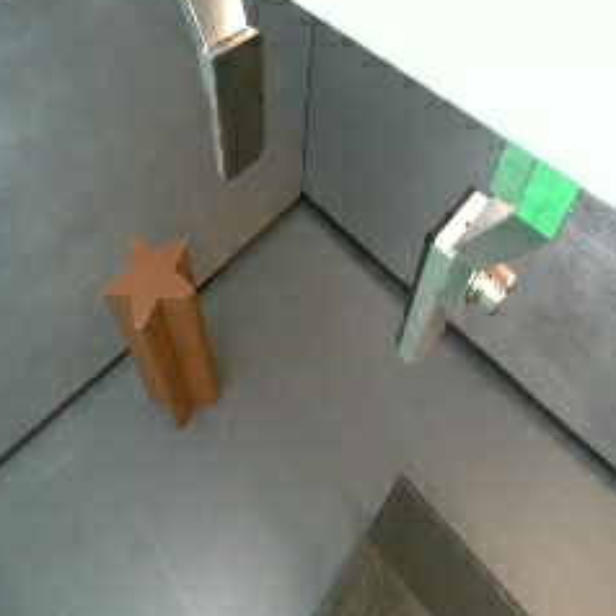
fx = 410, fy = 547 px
Camera distance of the surface at x=84, y=425? Tell me briefly.
About 29.9 centimeters.

Please tell me whether the brown prism at x=164, y=330 or the surface at x=469, y=350 is farther from the camera. Tell me briefly.
the surface at x=469, y=350

Estimate how far from the lens the surface at x=539, y=314 is. Tell me briefly.
Looks like 30.7 centimeters.

